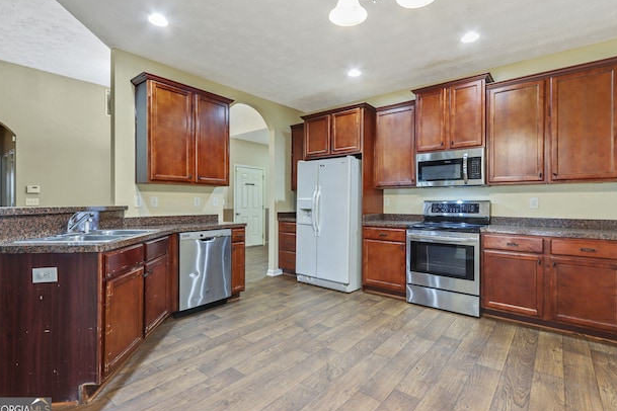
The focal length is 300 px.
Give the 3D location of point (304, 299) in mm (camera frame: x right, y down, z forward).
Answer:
(-47, 1121, 3618)

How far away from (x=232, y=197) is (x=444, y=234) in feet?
16.7

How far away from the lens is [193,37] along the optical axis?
2834 mm

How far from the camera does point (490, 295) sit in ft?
9.84

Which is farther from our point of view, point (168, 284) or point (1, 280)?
point (168, 284)

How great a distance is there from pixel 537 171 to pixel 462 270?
4.06 feet

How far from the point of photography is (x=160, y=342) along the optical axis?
2.50 m

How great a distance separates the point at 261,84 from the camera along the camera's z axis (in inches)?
157

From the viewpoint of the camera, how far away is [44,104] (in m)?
4.22

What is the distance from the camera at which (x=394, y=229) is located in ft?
12.0

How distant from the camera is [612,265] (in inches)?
96.3

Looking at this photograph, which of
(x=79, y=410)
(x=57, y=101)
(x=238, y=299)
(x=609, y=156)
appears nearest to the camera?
(x=79, y=410)

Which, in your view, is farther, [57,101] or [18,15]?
[57,101]

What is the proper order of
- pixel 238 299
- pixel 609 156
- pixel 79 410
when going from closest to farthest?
pixel 79 410, pixel 609 156, pixel 238 299

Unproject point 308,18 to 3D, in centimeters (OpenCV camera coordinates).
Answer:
(0, -158, 253)

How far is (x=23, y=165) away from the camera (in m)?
4.06

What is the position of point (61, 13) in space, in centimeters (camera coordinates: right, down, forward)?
(-230, -179, 281)

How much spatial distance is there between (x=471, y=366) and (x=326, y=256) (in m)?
2.15

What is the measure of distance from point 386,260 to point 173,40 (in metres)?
3.30

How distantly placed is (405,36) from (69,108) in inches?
185

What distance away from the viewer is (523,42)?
283 cm

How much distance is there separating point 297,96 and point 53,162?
360cm

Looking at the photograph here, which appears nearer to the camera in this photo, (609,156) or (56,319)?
(56,319)
